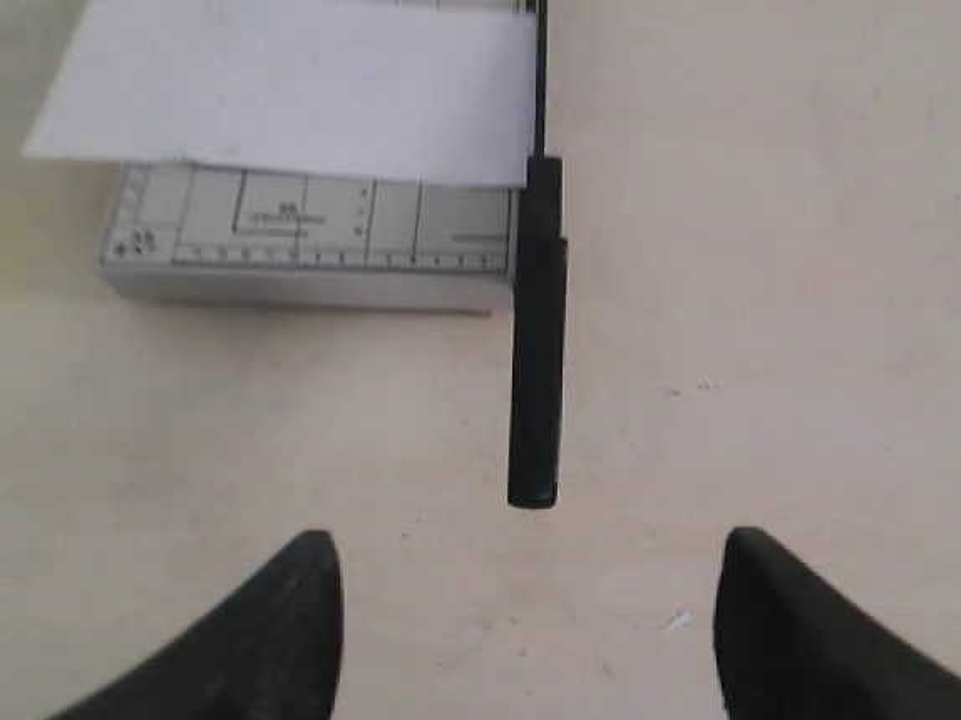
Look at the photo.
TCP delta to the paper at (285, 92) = 0.113 meters to the left; 0.056 meters up; 0.311 meters forward.
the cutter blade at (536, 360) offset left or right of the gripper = 0.004 meters to the right.
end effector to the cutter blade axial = 0.174 meters.
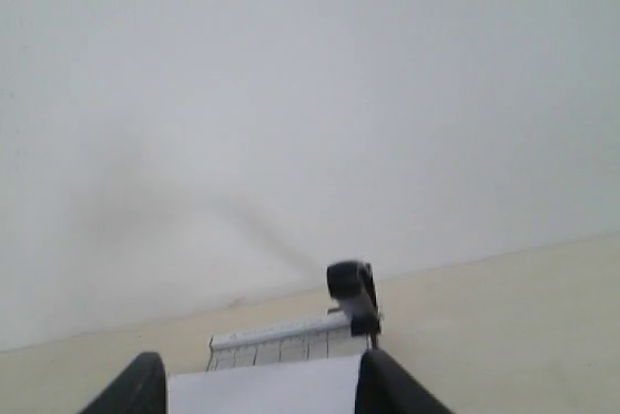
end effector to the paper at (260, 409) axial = 0.318 meters.
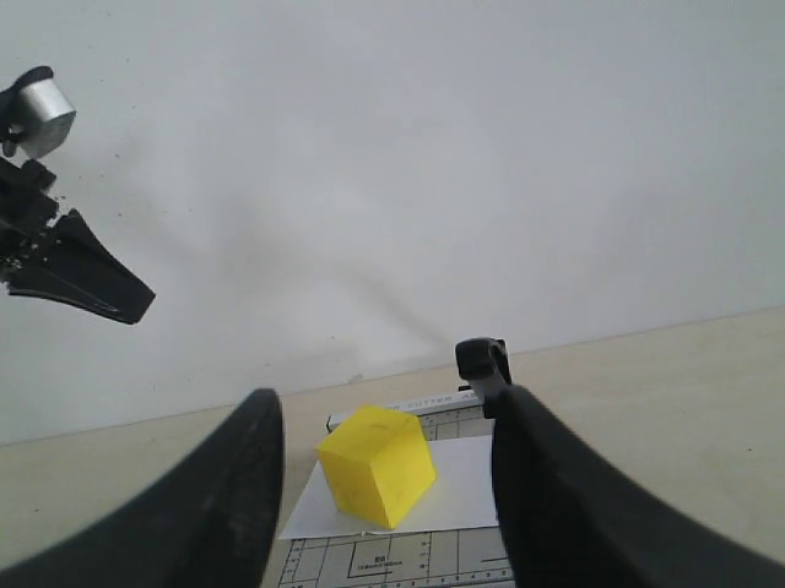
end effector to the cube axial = 0.264 meters.
